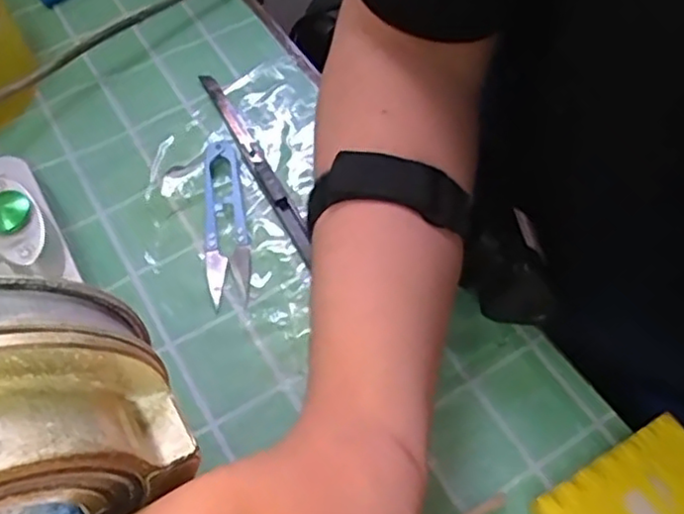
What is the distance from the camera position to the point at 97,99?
1.388 ft

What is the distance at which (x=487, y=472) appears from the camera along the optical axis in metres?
0.306

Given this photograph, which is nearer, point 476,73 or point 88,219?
point 476,73

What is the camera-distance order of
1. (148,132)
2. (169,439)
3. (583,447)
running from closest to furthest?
(169,439) < (583,447) < (148,132)

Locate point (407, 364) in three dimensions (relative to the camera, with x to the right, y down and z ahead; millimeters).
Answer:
(22, 36, 224)

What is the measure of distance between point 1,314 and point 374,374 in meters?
0.115

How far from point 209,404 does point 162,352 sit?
3.7cm

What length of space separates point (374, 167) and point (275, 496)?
0.158 metres

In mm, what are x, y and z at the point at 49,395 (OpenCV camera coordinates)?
(-65, 31, 148)

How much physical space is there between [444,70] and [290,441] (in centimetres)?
20.5

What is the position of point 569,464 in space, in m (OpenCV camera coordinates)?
(0.104, 0.095, 0.307)

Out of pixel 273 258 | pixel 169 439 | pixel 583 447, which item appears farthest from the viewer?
pixel 273 258

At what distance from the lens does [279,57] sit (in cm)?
44.3

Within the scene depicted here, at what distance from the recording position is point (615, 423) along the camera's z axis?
1.034ft

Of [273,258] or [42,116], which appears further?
[42,116]

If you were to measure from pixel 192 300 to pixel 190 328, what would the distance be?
0.053 ft

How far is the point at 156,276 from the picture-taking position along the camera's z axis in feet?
1.186

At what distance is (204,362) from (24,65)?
0.730 ft

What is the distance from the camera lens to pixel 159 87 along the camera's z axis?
0.434 meters

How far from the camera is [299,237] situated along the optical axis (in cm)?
37.9

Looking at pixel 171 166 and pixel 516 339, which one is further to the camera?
pixel 171 166

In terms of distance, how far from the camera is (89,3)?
475 millimetres

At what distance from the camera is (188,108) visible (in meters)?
0.423
